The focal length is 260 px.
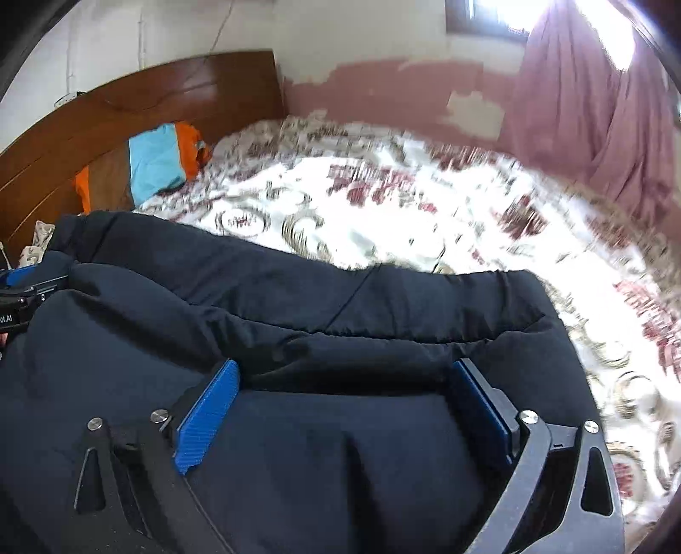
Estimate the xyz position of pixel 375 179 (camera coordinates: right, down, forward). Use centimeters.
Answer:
(4.8, -15.8, 35.6)

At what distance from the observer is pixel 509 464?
0.168 ft

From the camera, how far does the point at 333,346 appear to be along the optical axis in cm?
11.6

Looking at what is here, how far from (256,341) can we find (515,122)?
37.49 inches

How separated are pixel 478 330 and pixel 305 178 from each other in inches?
12.90

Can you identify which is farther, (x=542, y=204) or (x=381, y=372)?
(x=542, y=204)

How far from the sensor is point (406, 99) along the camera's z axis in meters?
0.800

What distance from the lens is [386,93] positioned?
0.828 meters

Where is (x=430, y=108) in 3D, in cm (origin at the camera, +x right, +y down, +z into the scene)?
(32.8, -67.0, 76.6)

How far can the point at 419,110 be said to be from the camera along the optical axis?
0.796 meters

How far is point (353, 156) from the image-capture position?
2.143 ft

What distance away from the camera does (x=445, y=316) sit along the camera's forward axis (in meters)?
0.124

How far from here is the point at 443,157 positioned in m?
0.561

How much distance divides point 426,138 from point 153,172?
0.869 metres

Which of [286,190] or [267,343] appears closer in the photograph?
[267,343]

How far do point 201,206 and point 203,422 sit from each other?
353 mm

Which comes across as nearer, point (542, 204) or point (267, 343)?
point (267, 343)

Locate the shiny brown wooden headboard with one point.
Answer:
(149,98)
